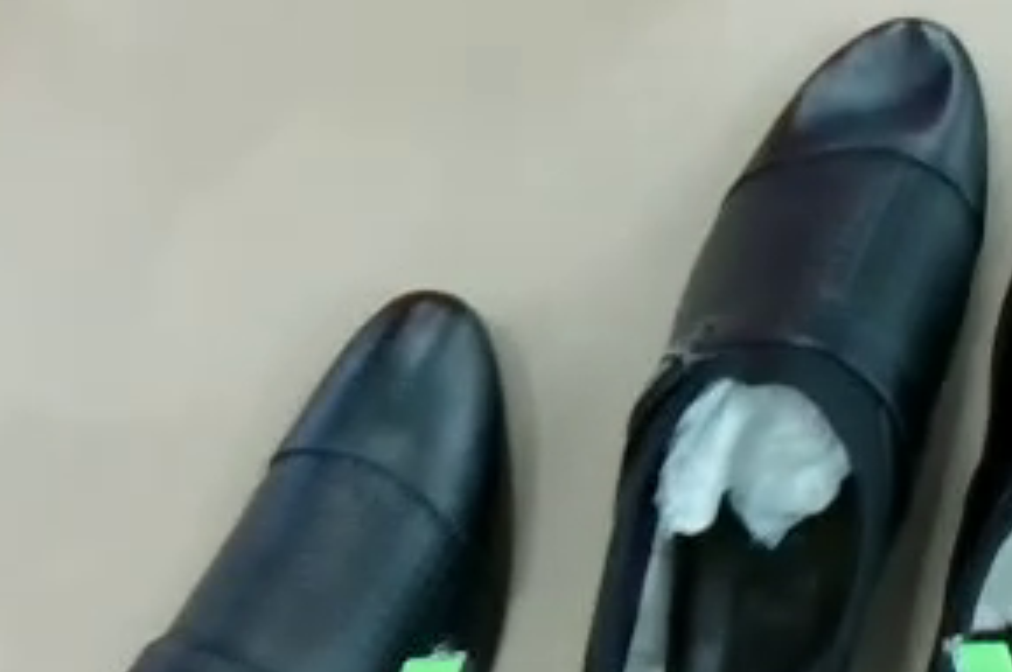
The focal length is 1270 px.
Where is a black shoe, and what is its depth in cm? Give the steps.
Location: (817, 316)
Endpoints: (660, 377), (916, 462)
Apparent size = √((916 − 660)² + (462 − 377)²) = 270 px
Real size ≈ 7.2 cm
Depth = focal length × real size ÷ apparent size = 1270 × 7.2 ÷ 270 = 33.9 cm
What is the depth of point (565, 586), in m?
0.408
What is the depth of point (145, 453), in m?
0.436
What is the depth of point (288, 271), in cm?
45.1
